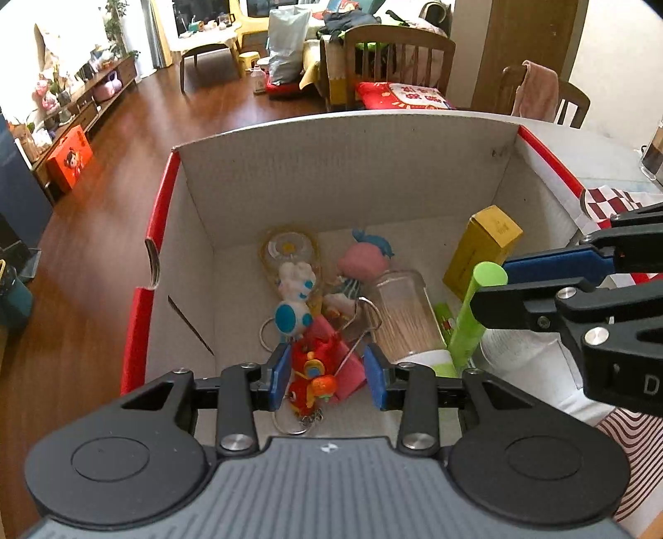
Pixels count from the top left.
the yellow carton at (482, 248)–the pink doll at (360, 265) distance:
3.4in
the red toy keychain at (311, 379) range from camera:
7.0in
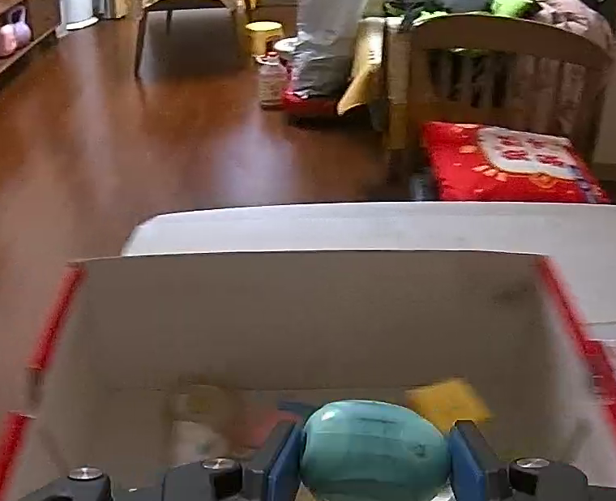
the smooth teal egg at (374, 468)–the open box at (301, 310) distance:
9.0in
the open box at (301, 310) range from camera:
14.2in
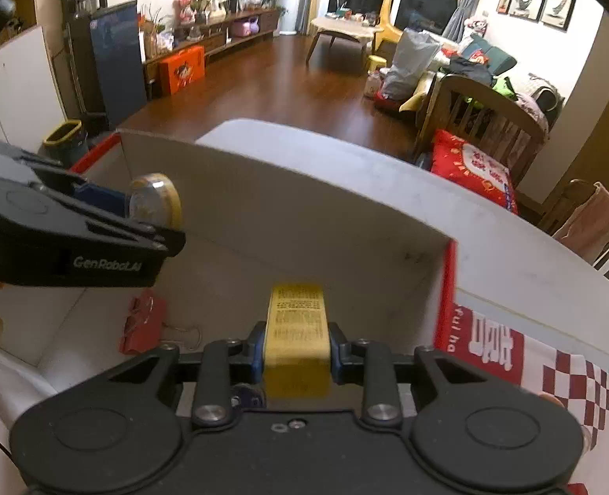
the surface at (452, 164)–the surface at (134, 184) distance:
34.8in
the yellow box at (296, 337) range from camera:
4.5in
